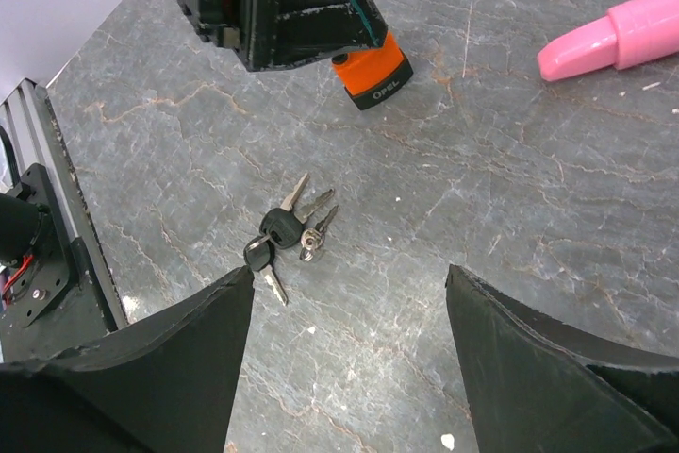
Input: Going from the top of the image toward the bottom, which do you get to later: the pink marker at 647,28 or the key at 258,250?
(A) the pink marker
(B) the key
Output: (B) the key
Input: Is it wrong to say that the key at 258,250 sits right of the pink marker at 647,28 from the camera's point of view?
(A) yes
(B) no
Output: (A) yes
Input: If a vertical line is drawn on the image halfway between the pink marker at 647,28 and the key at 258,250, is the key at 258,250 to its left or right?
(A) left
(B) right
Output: (A) left
